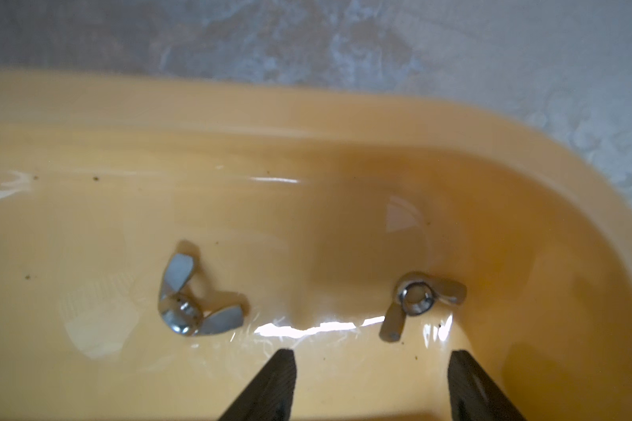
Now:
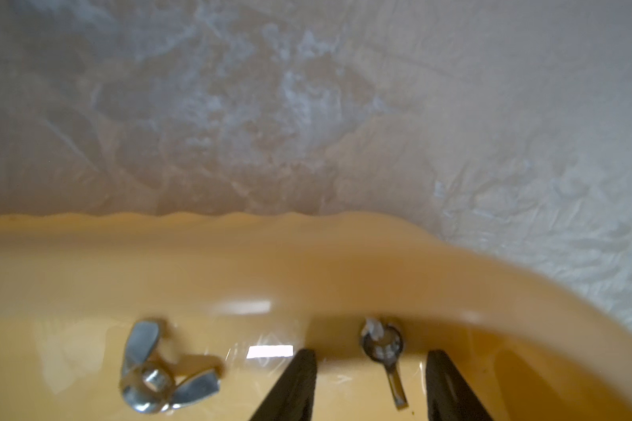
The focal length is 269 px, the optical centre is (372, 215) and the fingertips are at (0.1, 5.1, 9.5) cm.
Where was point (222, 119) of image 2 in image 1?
[277, 78]
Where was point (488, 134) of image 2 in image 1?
[511, 92]
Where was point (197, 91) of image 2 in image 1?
[255, 52]
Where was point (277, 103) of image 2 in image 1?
[325, 63]
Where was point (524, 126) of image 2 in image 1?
[542, 84]
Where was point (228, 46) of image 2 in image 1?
[284, 11]
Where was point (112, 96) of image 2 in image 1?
[180, 57]
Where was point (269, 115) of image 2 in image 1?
[318, 75]
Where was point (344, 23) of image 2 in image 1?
out of view
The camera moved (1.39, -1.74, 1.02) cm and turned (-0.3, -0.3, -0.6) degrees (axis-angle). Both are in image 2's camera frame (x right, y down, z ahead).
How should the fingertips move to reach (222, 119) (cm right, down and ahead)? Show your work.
In image 1: (277, 78)
Lens distortion: small
Corrected for the turn = (277, 78) rotated by (0.3, 0.3, 0.6) degrees = (280, 75)
Shift in x = 280 − 222 = 58 px
Pixels from centre = 280 − 372 = -92 px
Depth = (focal length × move right − pixels from centre × move ahead) / shift = (269 × 1.39 − (-92) × 1.02) / 58 = (373.91 − (-93.84)) / 58 = 467.75 / 58 = 8.1 cm
Right of the camera ≈ -4.5 cm
Down from the camera ≈ -2.7 cm
Offset = (right, down, depth) − fingertips = (-4.5, -2.7, 8.1) − (0.1, 5.1, 9.5) = (-4.6, -7.8, -1.4) cm
Is that point where the fingertips would close? no
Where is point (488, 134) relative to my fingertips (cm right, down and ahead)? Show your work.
In image 1: (511, 92)
Lens distortion: small, but non-square pixels can throw off triangulation
Depth by eye ≈ 8.7 cm
Right of the camera ≈ 3.8 cm
Down from the camera ≈ -2.4 cm
Offset = (right, down, depth) − fingertips = (3.8, -2.4, 8.7) − (0.1, 5.1, 9.5) = (3.7, -7.5, -0.8) cm
Is that point where the fingertips would close? no
